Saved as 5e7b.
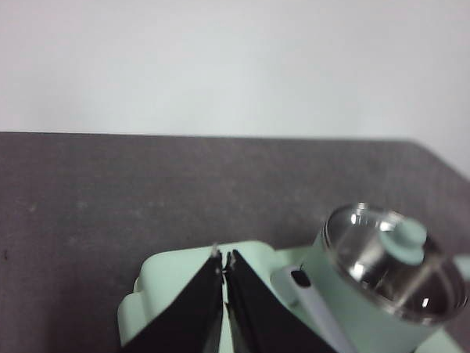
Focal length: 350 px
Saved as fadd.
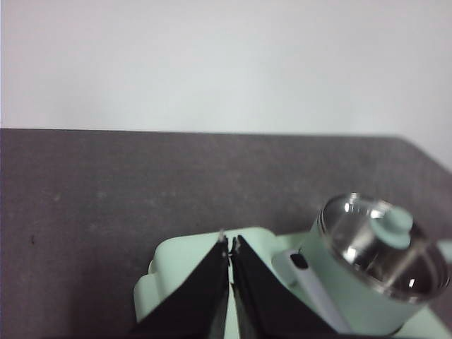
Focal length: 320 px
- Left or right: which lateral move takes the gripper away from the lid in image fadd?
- left
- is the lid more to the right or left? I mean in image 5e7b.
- right
